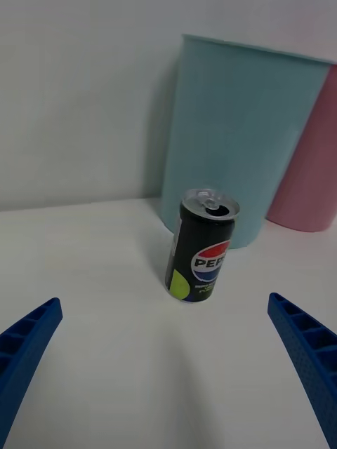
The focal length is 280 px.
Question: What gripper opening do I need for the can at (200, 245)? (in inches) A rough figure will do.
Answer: 2 in

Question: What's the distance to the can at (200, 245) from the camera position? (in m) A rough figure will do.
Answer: 0.23 m

